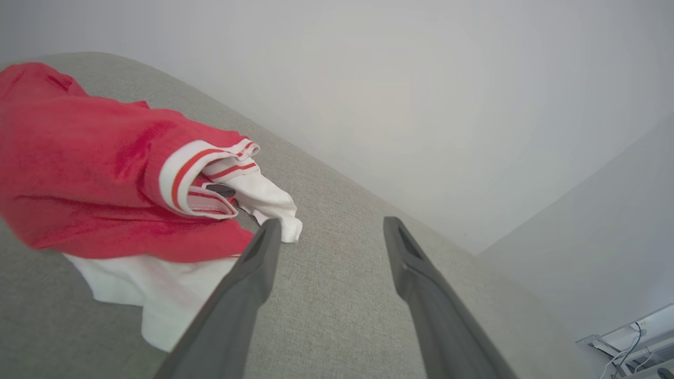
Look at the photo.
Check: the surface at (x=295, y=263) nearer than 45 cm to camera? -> Yep.
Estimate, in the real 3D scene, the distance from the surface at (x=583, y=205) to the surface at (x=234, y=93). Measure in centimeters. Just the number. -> 102.6
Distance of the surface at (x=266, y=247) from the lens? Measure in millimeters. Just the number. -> 88
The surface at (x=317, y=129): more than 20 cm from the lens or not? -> Yep.
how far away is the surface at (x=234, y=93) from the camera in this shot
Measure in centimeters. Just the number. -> 56.3
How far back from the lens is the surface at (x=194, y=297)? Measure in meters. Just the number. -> 0.177
